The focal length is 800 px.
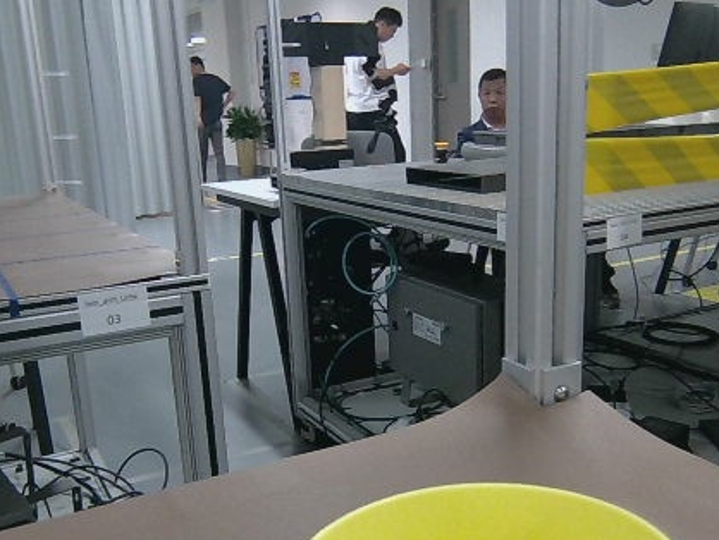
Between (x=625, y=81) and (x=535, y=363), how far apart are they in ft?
3.32

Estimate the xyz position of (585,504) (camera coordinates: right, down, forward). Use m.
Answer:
(0.061, 0.063, 0.211)

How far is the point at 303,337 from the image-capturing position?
2377mm

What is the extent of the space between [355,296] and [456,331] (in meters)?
0.52

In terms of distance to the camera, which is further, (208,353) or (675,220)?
(675,220)

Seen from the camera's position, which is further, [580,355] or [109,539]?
[580,355]

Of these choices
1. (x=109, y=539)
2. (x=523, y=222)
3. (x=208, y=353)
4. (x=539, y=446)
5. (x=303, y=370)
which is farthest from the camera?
(x=303, y=370)

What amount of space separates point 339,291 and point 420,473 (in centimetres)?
206.9

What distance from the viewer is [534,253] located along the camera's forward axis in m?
0.43

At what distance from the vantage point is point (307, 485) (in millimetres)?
384

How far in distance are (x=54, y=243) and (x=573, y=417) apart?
1033 mm

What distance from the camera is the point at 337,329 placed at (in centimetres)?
247.8

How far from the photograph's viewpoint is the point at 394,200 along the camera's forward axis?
5.710ft

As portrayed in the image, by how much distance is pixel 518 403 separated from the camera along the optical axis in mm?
445

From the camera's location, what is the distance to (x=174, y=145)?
37.55 inches

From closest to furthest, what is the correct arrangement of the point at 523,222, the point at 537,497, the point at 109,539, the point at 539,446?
the point at 537,497, the point at 109,539, the point at 539,446, the point at 523,222

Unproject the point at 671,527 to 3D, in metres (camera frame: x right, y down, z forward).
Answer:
(0.132, 0.108, 0.331)

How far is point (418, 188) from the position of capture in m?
1.81

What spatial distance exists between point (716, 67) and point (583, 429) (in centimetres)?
121.5

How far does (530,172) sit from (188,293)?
638 mm

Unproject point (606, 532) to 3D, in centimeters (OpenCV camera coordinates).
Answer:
(6.4, 6.8, 20.3)

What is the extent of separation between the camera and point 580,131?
425mm

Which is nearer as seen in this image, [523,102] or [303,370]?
[523,102]
